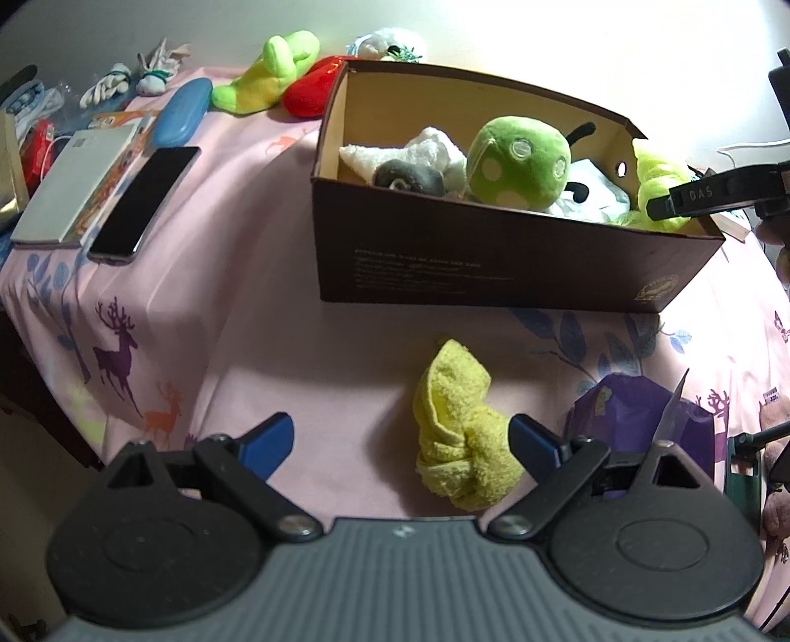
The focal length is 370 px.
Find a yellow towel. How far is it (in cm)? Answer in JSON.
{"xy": [467, 464], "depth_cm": 18.9}
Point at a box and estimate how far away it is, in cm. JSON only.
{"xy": [385, 246], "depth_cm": 21.5}
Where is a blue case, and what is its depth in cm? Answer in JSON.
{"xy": [182, 114], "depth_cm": 35.9}
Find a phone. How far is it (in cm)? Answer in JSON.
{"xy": [119, 239], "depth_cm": 28.9}
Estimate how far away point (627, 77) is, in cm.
45.2
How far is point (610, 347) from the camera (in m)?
0.286
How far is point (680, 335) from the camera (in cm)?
30.7
